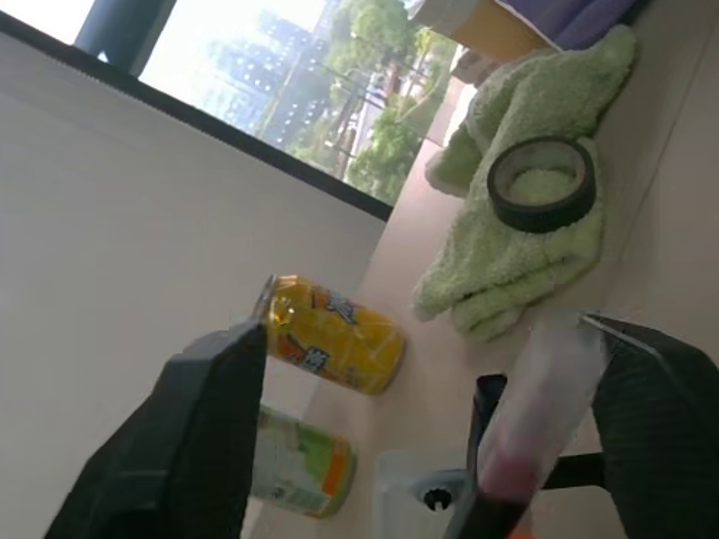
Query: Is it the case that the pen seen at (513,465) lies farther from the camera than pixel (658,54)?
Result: Nope.
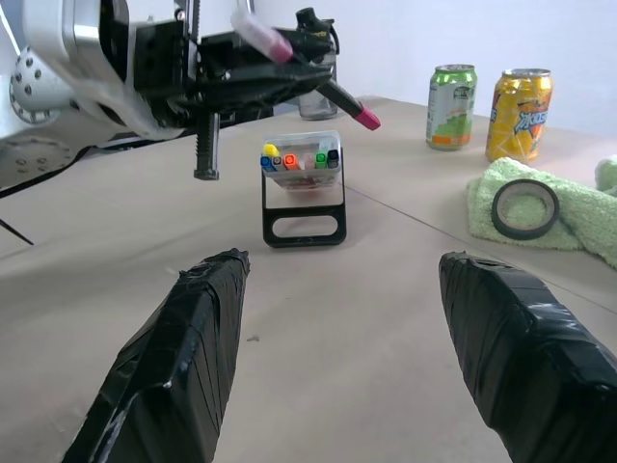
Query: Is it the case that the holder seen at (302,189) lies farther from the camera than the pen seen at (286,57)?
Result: Yep.
